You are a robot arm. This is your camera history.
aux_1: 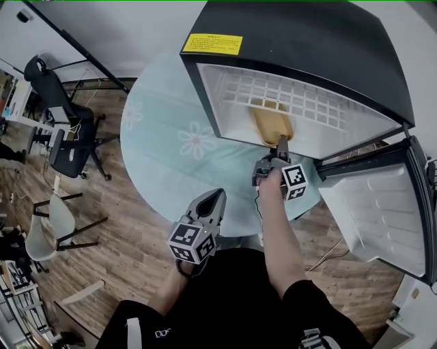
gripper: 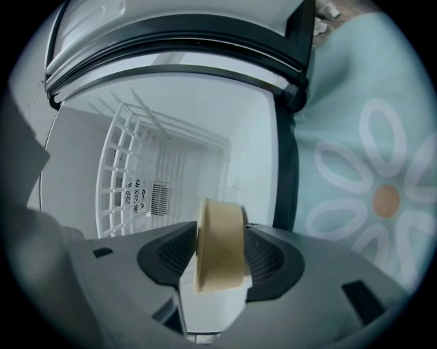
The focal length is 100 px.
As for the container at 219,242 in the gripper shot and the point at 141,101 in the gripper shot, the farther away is the point at 141,101 in the gripper shot.
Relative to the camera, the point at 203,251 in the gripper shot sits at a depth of 8.3 cm.
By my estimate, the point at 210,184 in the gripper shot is 28.6 cm from the camera.
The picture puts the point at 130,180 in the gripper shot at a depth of 25.2 cm.
